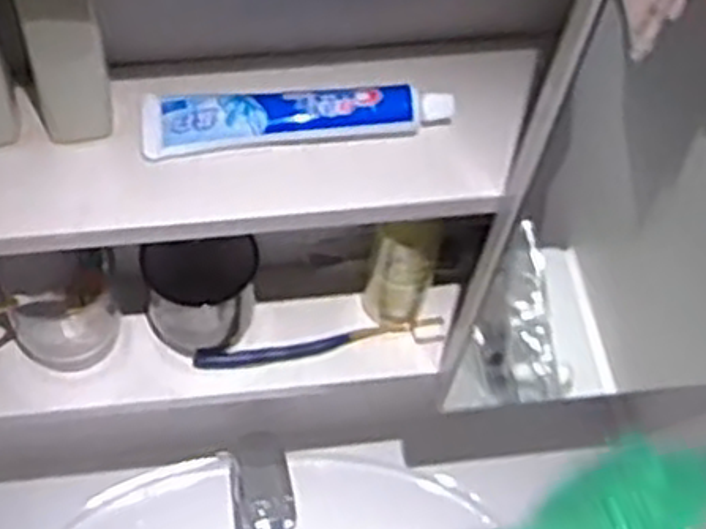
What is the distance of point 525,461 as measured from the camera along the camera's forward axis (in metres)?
1.114

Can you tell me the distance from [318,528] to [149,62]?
2.215 ft

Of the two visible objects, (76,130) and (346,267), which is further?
(346,267)

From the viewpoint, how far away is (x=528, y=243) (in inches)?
46.82

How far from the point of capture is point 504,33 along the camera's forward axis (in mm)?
600

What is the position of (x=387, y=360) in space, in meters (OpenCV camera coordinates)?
(0.026, 0.072, 0.785)

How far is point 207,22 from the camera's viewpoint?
0.623 meters

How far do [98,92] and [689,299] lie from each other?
0.652 metres

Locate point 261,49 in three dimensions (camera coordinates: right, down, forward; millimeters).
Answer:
(-55, -128, 631)

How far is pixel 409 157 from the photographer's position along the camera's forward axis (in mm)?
611

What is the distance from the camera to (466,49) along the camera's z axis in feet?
2.011

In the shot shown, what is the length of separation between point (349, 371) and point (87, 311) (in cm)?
19.8

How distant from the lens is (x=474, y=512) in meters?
1.134

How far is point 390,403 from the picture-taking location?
44.64 inches

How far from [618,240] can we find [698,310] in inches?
7.49

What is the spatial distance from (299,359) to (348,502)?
1.396 ft

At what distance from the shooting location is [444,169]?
609 millimetres

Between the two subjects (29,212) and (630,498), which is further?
(29,212)

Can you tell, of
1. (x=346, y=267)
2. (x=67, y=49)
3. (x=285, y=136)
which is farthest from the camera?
(x=346, y=267)

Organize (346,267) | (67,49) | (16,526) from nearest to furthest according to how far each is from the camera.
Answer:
(67,49), (346,267), (16,526)

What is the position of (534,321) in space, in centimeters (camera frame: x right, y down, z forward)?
(19.9, 6.3, 117.8)

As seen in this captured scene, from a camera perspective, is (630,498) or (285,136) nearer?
(630,498)

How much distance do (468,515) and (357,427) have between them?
0.151 metres
